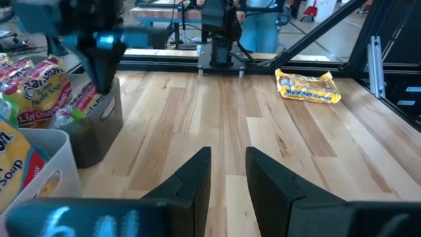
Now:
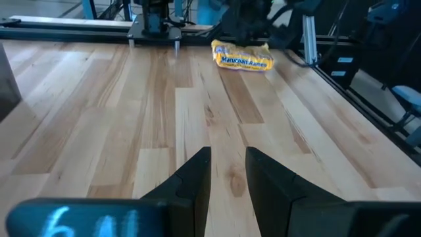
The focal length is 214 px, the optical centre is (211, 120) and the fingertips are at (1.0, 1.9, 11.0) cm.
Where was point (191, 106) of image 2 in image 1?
[264, 136]
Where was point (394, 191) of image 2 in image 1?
out of view
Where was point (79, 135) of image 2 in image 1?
[173, 159]
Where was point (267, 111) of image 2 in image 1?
[338, 145]
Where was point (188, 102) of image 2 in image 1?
[260, 132]
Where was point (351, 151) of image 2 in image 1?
out of view
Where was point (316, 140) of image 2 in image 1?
[396, 179]
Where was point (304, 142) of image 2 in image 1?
[383, 180]
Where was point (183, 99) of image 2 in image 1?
[255, 128]
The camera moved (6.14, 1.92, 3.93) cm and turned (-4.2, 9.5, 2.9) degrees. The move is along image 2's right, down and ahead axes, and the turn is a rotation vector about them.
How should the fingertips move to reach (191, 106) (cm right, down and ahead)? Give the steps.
Same point in image 1: (264, 136)
Lens distortion: small
Without the rotation = (264, 136) rotated by (4.2, -9.5, -2.9) degrees = (228, 118)
Parallax in x = 228 - 191 = 37 px
Pixels from centre = 228 - 211 = 17 px
Depth = (focal length * move right - pixels from centre * move ahead) / parallax = (214 * 6.14 - 17 * 3.93) / 37 = (1313.96 - 66.81) / 37 = 1247.15 / 37 = 33.7 cm
Right of the camera = (x - centre x) * depth / focal length = (191 - 211) * 33.7 / 214 = -3.1 cm
Down from the camera = (y - centre y) * depth / focal length = (106 - 120) * 33.7 / 214 = -2.2 cm
Offset = (right, down, depth) - fingertips = (-3.1, -2.2, 33.7) - (1.0, 1.9, 11.0) = (-4.1, -4.1, 22.7) cm
Is that point where the fingertips would close? no
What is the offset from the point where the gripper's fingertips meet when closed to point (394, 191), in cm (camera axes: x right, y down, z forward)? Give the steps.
Same point in image 1: out of view, so can't triangulate
Depth ≈ 24.4 cm
Right of the camera ≈ 21.1 cm
Down from the camera ≈ 8.3 cm
Offset = (right, down, depth) - fingertips = (21.1, 8.3, 24.4) - (1.0, 1.9, 11.0) = (20.1, 6.4, 13.4) cm
Is that point where the fingertips would close? no
